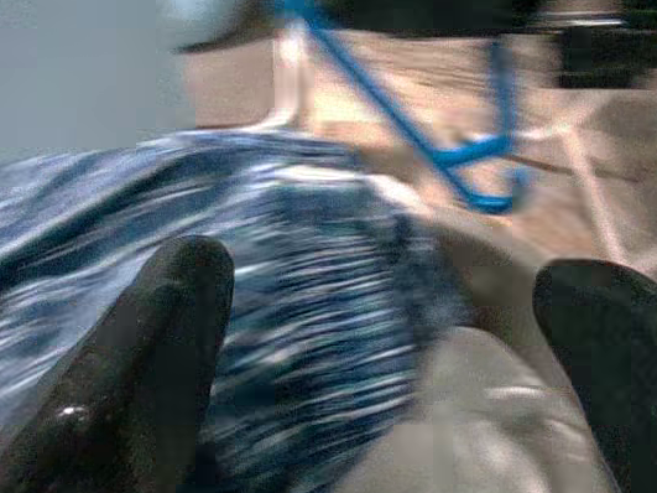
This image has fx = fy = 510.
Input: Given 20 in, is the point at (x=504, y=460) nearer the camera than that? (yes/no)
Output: Yes.
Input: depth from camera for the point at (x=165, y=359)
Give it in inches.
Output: Its depth is about 2.8 in.
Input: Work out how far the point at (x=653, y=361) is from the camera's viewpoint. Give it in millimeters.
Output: Close to 65 mm.
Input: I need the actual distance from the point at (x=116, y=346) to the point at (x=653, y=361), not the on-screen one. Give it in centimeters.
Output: My estimate is 7.1 cm.
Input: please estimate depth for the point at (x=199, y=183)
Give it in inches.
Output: Its depth is about 7.6 in.
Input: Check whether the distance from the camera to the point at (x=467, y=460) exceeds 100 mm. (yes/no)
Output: Yes.
